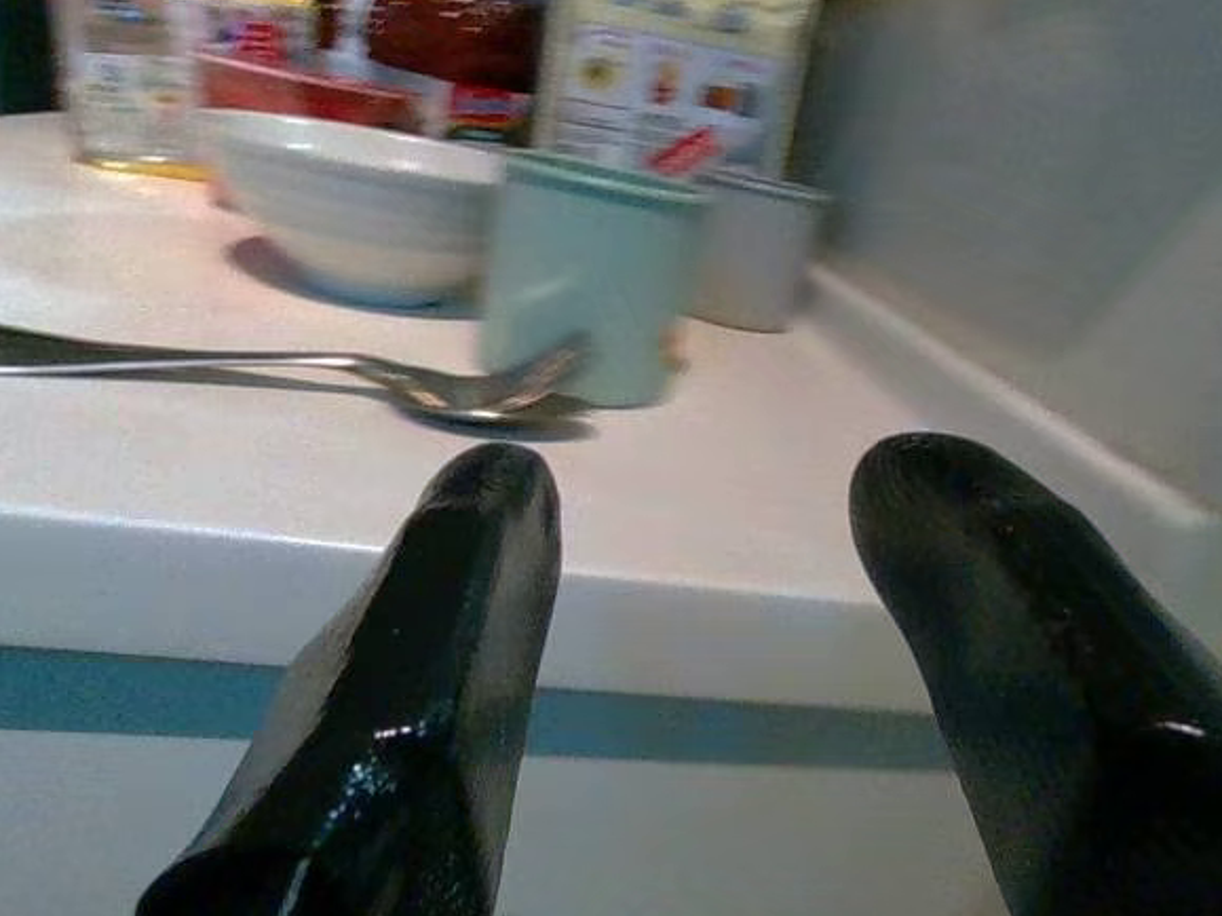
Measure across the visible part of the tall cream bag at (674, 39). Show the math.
True size ≈ 15.8 cm
Endpoints: (547, 25), (805, 54)
Size in pixels = sqrt((805 - 547)^2 + (54 - 25)^2) = 260 px
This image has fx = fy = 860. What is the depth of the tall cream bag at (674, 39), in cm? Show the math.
Distance = focal length * true size / size in pixels = 860 * 15.8 / 260 = 52.3 cm
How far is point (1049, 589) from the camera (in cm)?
6.8
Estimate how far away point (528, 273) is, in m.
0.305
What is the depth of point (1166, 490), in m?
0.254
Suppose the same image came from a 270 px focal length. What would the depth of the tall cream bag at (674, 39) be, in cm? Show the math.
Distance = focal length * true size / size in pixels = 270 * 15.8 / 260 = 16.4 cm
